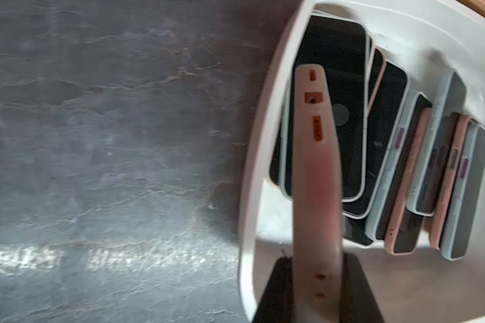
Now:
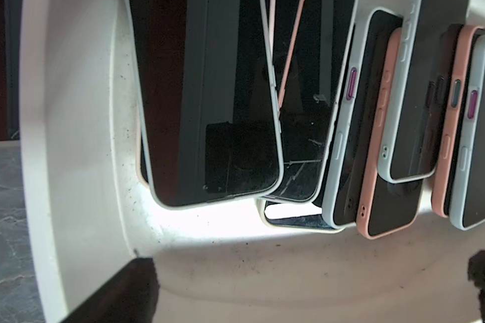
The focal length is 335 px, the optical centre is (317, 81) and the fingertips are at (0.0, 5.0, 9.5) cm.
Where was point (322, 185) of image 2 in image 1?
[371, 207]
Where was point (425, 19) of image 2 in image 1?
[446, 105]
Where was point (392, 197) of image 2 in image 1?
[403, 229]
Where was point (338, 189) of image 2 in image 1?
[381, 211]
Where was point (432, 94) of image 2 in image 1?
[436, 157]
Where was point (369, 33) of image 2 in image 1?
[414, 107]
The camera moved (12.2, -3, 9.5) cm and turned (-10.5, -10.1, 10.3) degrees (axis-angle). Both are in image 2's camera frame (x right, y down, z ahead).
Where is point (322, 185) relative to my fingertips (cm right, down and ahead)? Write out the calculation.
Same point in image 1: (371, 207)
Lens distortion: small
With the camera's turn undone = (371, 207) rotated by (10.5, 10.1, -10.3) degrees = (446, 129)
Disparity in x = 446 - 322 = 124 px
Pixels from centre = 446 - 317 = 129 px
Depth = (focal length * move right - pixels from centre * move ahead) / disparity = (335 * 12.2 - 129 * 9.5) / 124 = (4087 - 1225.5) / 124 = 2861.5 / 124 = 23.1 cm
Right of the camera ~ 0.4 cm
Down from the camera ~ 6.7 cm
Offset = (right, down, depth) - fingertips = (0.4, 6.7, 23.1) - (0.0, 5.0, 9.5) = (0.4, 1.7, 13.6) cm
Between the fingers? no
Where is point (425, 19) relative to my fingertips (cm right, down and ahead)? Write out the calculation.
Same point in image 1: (446, 105)
Lens distortion: small
With the camera's turn undone = (446, 105) rotated by (10.5, 10.1, -10.3) degrees = (518, 11)
Disparity in x = 518 - 425 = 93 px
Pixels from centre = 518 - 317 = 201 px
Depth = (focal length * move right - pixels from centre * move ahead) / disparity = (335 * 12.2 - 201 * 9.5) / 93 = (4087 - 1909.5) / 93 = 2177.5 / 93 = 23.4 cm
Right of the camera ~ 7.6 cm
Down from the camera ~ -4.1 cm
Offset = (right, down, depth) - fingertips = (7.6, -4.1, 23.4) - (0.0, 5.0, 9.5) = (7.6, -9.1, 13.9) cm
Between the fingers? no
